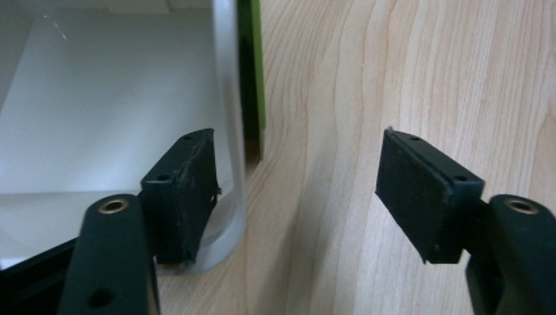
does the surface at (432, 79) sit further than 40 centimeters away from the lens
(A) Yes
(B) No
(B) No
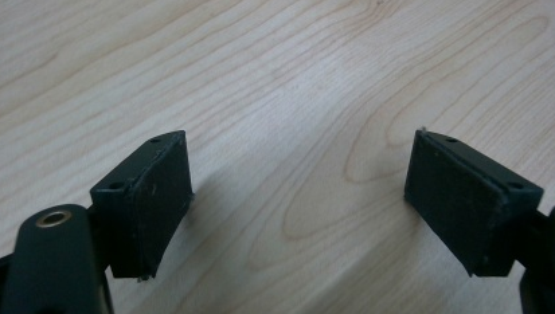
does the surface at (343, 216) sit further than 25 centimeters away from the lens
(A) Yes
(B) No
(B) No
